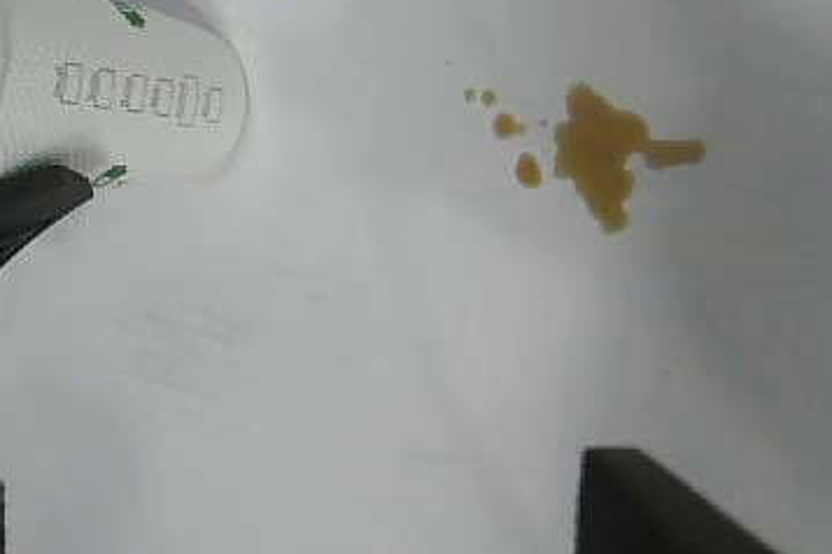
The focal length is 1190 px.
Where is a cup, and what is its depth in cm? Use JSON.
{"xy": [127, 94], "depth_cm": 33.6}
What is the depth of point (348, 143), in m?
0.370
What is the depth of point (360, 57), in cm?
36.4
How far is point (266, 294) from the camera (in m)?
0.399
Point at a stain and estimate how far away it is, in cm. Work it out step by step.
Position in the image: (597, 140)
Opposite edges: (592, 214), (639, 118)
Span in pixels = √((639 − 592)² + (214 − 118)²) = 107 px
Actual span ≈ 2.7 cm
Distance from the camera = focal length × actual span / span in pixels = 1190 × 2.7 / 107 = 30.0 cm
